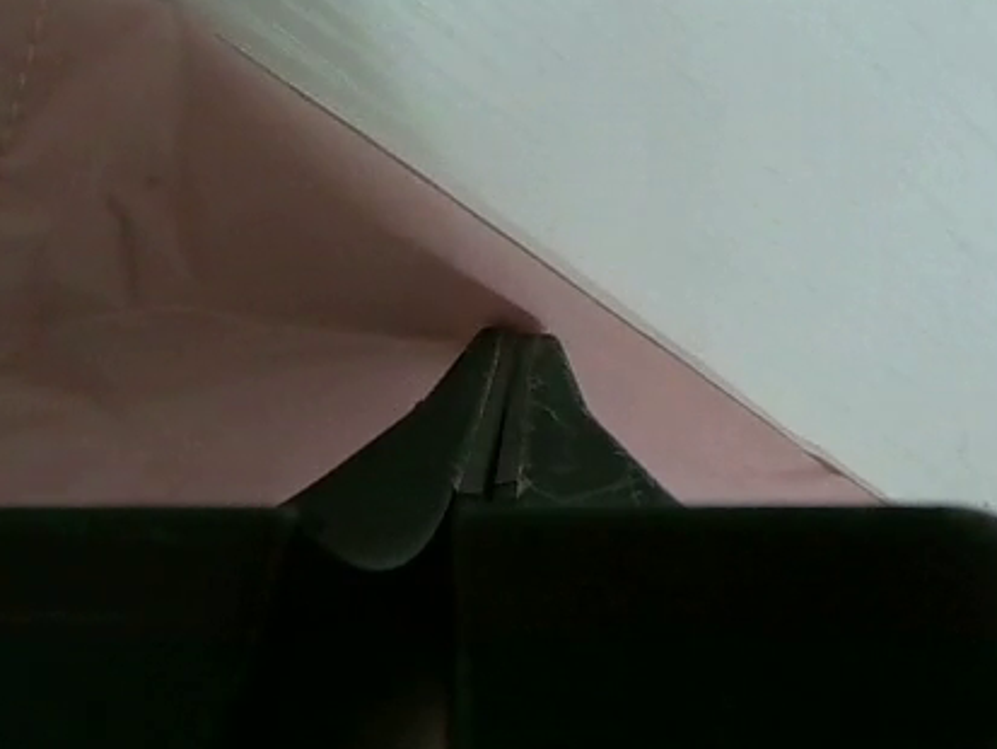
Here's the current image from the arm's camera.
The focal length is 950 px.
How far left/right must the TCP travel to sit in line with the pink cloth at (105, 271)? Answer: Left: 57 mm.
